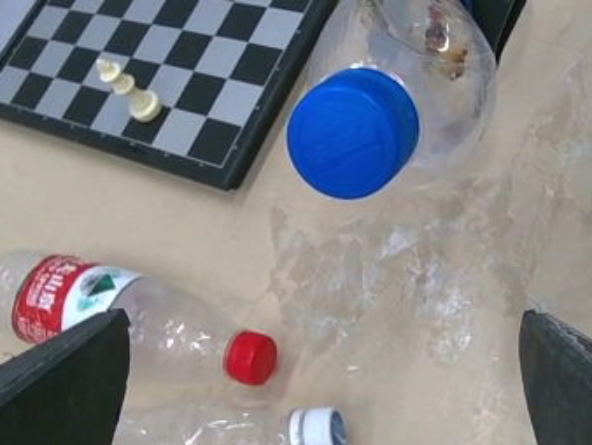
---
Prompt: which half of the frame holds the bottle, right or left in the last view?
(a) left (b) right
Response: a

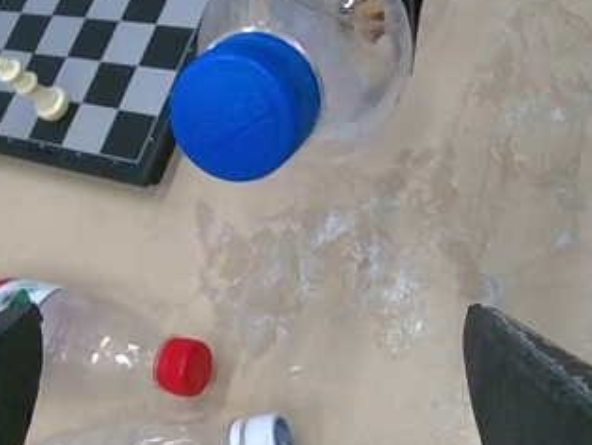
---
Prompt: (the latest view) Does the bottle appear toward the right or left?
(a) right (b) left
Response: b

